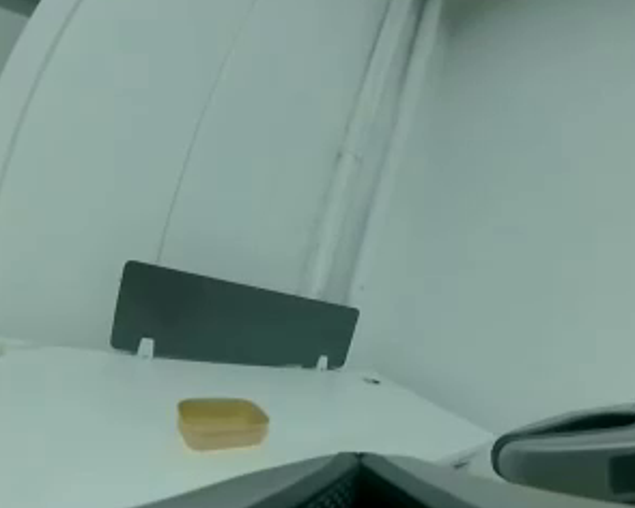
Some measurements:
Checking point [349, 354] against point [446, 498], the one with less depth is point [446, 498].
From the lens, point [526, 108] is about 111.0cm away.
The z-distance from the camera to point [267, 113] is 107.0cm.
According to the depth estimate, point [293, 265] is 118.3cm from the camera.
